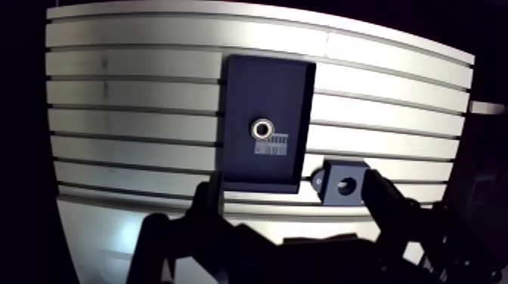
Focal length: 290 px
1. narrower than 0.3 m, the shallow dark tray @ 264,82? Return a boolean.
True
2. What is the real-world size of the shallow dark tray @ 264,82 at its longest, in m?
0.207
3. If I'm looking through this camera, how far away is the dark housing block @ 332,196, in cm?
46.9
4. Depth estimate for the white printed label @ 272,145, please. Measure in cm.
45.6
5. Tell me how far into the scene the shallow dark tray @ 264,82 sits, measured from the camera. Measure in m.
0.425
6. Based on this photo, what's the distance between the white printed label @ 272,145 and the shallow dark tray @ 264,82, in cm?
9.9
